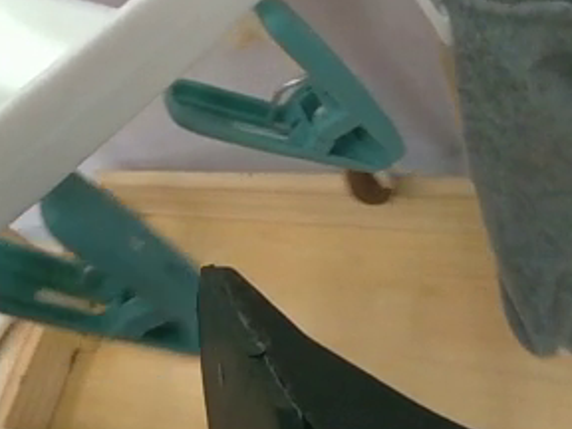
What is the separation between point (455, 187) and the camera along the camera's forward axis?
57.2 centimetres

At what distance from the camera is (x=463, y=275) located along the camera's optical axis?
0.584 meters

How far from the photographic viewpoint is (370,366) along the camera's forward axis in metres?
0.577

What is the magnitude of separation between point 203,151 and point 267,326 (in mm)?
586

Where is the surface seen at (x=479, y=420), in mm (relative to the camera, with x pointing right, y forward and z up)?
(108, 534, -118)

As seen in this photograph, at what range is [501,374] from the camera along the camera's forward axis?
543 mm

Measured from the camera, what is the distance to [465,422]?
1.762 ft

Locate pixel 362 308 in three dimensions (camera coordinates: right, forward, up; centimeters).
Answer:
(4.8, 59.8, -6.2)

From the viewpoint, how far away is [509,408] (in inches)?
20.87

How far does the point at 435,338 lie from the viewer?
56.9 cm

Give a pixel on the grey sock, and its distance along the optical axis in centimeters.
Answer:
(571,157), 24.7 centimeters

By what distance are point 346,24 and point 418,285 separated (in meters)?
0.176

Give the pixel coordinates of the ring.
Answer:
[74,58]

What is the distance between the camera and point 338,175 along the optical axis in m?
0.606
